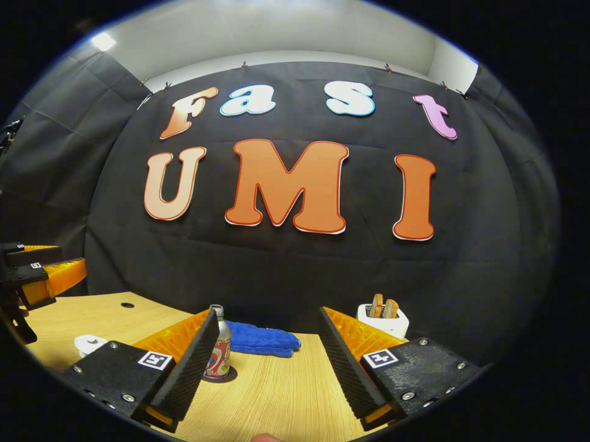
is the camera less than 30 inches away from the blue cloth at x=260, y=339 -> yes
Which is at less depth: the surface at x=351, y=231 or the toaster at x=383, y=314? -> the toaster at x=383, y=314
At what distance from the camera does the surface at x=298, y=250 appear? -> 20.8 inches
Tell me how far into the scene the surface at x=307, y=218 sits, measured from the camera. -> 20.6 inches
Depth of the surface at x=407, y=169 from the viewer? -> 20.3 inches
